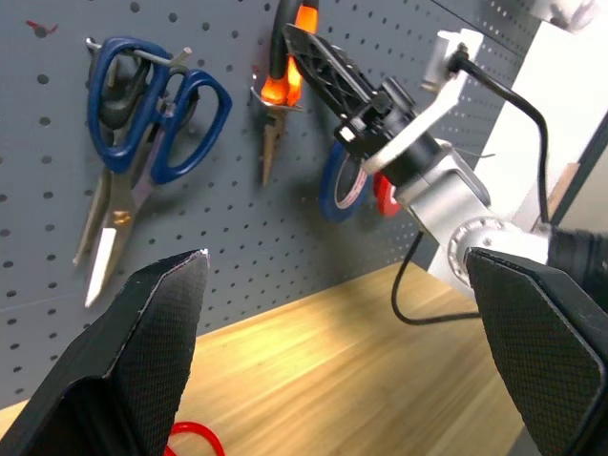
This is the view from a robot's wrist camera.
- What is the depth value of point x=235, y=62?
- 0.277 m
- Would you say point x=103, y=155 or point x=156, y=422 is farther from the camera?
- point x=103, y=155
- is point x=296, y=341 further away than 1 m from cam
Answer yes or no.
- no
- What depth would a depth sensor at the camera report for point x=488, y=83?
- 0.251 m
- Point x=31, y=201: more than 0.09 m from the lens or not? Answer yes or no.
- yes
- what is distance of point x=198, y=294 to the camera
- 0.097 m
